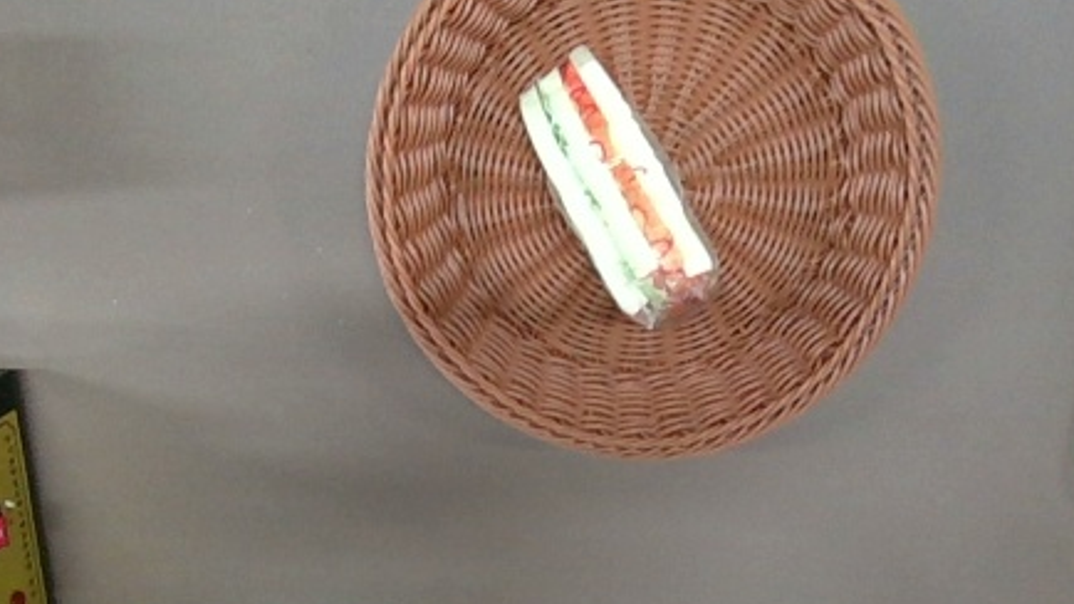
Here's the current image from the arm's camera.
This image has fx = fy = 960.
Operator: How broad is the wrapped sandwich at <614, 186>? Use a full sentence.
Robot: A gripper closing on the wrapped sandwich at <614, 186> needs an opening of about 0.054 m.
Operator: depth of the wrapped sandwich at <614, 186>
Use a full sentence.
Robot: In camera coordinates, the wrapped sandwich at <614, 186> has a depth of 0.455 m.
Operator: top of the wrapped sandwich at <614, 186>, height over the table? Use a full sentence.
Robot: The top of the wrapped sandwich at <614, 186> is 0.129 m above the table.
